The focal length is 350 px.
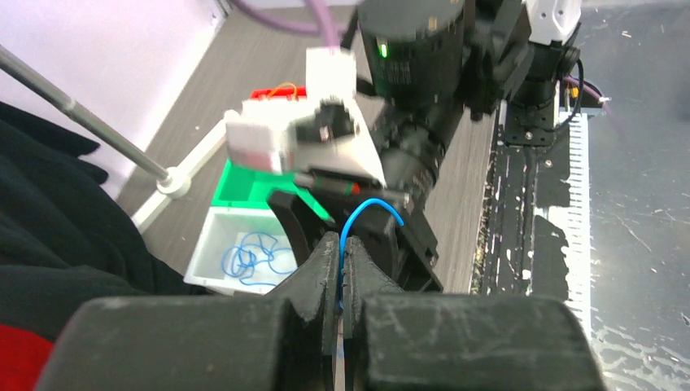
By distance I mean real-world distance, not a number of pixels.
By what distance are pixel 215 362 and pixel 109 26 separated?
874 mm

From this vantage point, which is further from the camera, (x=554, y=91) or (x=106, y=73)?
(x=106, y=73)

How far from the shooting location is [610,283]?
1.421ft

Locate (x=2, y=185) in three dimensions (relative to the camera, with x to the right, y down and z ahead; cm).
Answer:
(-38.1, -1.4, 38.8)

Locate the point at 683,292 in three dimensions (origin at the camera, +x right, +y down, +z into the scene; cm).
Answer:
(39.9, 11.2, 41.0)

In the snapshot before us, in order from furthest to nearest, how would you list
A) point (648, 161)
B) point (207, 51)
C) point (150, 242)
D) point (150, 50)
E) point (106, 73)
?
1. point (207, 51)
2. point (150, 50)
3. point (106, 73)
4. point (150, 242)
5. point (648, 161)

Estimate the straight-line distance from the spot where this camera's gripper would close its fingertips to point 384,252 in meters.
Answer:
0.04

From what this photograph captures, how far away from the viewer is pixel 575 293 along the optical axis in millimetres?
438

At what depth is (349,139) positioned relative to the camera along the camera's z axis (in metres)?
0.17

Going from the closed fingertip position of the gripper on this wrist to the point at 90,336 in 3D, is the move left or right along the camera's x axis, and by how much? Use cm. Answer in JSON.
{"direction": "left", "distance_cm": 2.1}

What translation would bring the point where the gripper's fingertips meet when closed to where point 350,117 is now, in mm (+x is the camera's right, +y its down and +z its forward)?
(5, -55, 14)

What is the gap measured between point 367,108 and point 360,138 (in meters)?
0.48

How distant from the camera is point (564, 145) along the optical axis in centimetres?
53.1

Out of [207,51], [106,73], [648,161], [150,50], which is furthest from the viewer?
[207,51]

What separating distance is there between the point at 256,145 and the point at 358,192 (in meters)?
0.06

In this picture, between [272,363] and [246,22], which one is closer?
[272,363]

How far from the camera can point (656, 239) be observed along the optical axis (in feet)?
1.45

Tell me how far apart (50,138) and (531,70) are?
732 mm

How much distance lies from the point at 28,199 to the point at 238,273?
0.28 meters

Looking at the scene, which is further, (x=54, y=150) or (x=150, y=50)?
(x=150, y=50)

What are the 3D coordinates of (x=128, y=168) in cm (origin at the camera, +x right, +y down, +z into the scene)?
(-46.5, -6.4, 75.2)

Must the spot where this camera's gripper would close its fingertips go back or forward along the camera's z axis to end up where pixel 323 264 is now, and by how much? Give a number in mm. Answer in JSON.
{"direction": "back", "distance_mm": 45}

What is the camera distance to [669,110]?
516 mm

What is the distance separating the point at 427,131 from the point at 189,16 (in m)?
0.87

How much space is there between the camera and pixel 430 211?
54.2 centimetres

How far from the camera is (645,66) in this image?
0.56 m

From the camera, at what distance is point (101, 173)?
627mm
